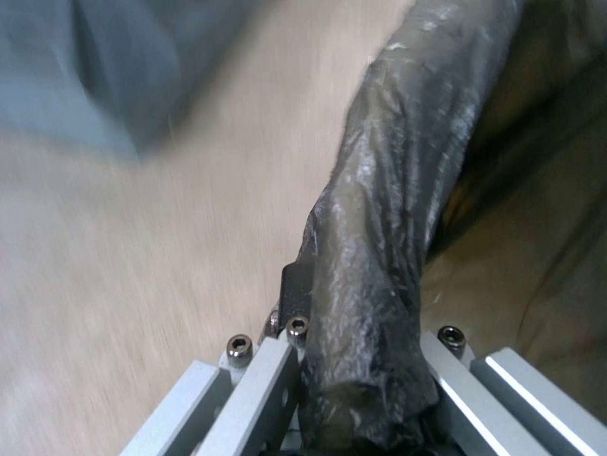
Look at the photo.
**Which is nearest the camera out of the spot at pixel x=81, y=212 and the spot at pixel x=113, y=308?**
the spot at pixel x=113, y=308

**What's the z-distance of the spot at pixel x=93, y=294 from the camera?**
15.7 inches

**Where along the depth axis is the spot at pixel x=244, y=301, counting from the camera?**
15.5 inches

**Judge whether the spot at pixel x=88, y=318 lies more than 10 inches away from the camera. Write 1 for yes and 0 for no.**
1

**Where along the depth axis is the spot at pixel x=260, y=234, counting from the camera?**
17.4 inches

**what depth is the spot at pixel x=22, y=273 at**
16.4 inches

